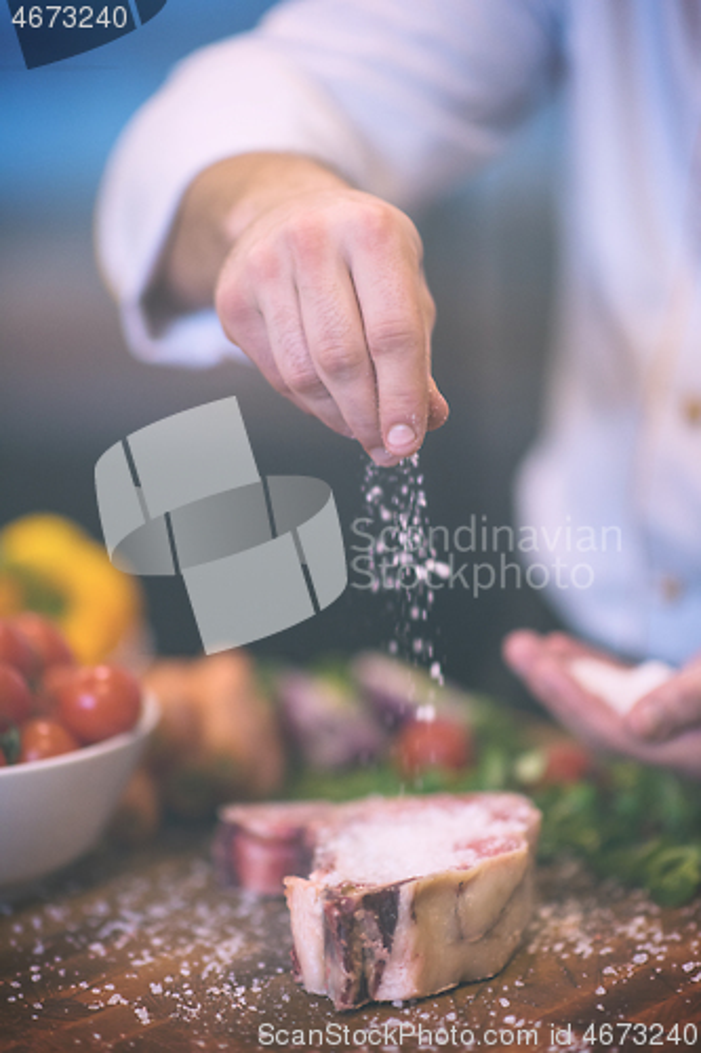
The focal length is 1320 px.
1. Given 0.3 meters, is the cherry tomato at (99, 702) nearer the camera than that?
no
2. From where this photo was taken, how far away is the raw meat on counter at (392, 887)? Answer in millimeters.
520
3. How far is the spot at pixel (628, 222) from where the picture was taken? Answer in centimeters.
78.1
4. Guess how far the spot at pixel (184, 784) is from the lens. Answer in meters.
0.696
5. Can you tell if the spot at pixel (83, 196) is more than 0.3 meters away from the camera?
yes
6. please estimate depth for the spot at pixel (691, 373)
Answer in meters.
0.718
